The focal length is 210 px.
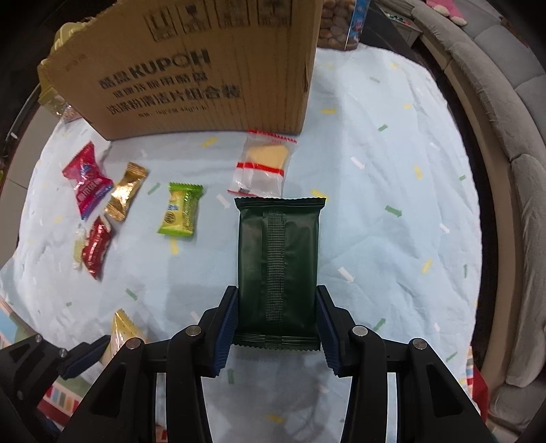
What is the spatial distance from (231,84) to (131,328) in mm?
183

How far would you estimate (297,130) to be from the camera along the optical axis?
16.4 cm

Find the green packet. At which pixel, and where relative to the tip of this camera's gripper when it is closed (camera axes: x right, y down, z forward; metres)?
(278,259), offset (0.000, -0.023, -0.014)

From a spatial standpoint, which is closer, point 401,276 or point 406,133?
point 401,276

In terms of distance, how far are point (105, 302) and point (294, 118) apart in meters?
0.238

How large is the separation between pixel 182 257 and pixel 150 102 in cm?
13.5

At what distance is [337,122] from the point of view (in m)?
0.175

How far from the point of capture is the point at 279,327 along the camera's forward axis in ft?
0.359

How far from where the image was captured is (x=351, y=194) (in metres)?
0.161

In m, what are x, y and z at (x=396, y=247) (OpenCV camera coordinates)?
(0.098, 0.010, 0.151)

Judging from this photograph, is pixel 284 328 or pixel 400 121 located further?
pixel 400 121

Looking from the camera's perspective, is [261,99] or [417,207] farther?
[417,207]

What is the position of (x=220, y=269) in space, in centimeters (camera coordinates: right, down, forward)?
(-4.1, 2.6, 15.1)

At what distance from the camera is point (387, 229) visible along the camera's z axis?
0.155 meters

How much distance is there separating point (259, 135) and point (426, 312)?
21.4 cm

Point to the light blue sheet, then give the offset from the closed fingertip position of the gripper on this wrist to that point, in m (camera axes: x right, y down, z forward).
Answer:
(375, 239), offset (0.078, -0.033, 0.024)

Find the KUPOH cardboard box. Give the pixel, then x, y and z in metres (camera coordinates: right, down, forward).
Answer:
(205, 68), at (-0.046, -0.107, 0.099)

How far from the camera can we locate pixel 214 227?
15.8 cm

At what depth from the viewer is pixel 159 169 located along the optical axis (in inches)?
6.67

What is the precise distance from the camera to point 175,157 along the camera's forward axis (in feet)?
0.562
